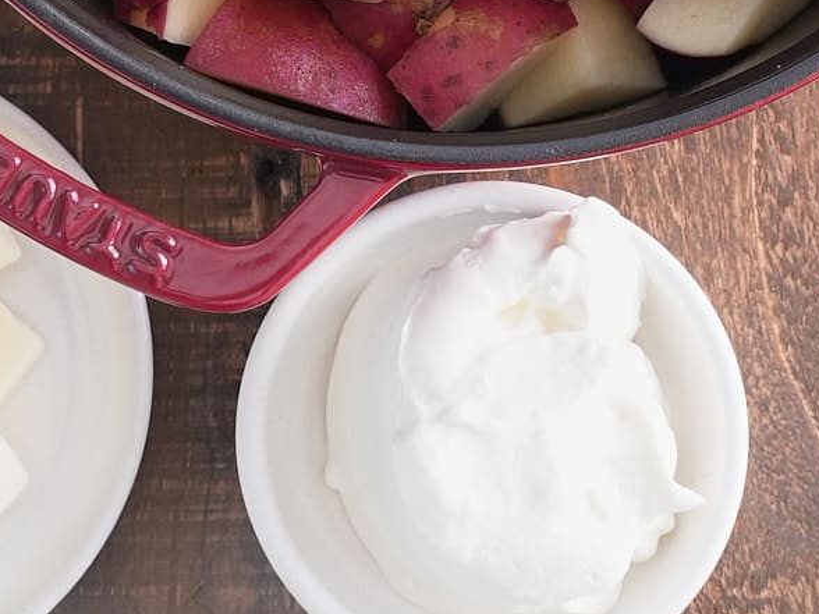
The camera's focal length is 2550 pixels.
camera depth of the white bowl of sour cream: 525 mm
